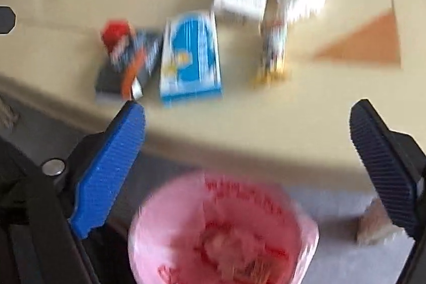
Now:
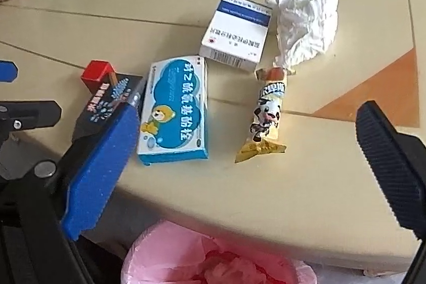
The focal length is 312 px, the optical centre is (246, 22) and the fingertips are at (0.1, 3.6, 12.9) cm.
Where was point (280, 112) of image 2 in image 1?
[283, 54]
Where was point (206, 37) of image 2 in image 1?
out of view
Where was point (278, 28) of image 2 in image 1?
out of view
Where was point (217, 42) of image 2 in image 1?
[225, 3]
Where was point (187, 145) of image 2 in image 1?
[205, 84]
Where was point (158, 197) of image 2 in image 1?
[178, 132]
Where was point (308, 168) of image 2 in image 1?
[310, 99]
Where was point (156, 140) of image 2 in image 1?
[177, 82]
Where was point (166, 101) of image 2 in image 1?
[183, 50]
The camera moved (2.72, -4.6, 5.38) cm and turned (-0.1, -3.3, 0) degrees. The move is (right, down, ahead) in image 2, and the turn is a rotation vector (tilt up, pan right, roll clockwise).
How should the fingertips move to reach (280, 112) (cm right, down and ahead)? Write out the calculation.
Match in image 1: (283, 54)
Lens distortion: small
With the camera's turn undone = (283, 54) rotated by (0.1, 3.3, 0) degrees = (301, 54)
Parallax in y = 54 - 112 = -58 px
Pixels from centre = 54 - 22 = 32 px
Depth = (focal length * move down - pixels from centre * move ahead) / parallax = (312 * (-4.6) - 32 * 5.38) / (-58) = (-1435.2 - 172.16) / (-58) = -1607.36 / (-58) = 27.7 cm
Right of the camera: about 3.1 cm
Down from the camera: about 8.3 cm
Offset = (right, down, depth) - fingertips = (3.1, 8.3, 27.7) - (0.1, 3.6, 12.9) = (3.0, 4.7, 14.8) cm
Between the fingers? no
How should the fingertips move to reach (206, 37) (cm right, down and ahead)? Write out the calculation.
Match in image 1: out of view, so can't triangulate
Estimated depth: about 31.4 cm
Right of the camera = (x - centre x) * depth / focal length = (206 - 246) * 31.4 / 312 = -4.0 cm
Down from the camera = (y - centre y) * depth / focal length = (37 - 22) * 31.4 / 312 = 1.5 cm
Offset = (right, down, depth) - fingertips = (-4.0, 1.5, 31.4) - (0.1, 3.6, 12.9) = (-4.1, -2.1, 18.5) cm
Between the fingers? no
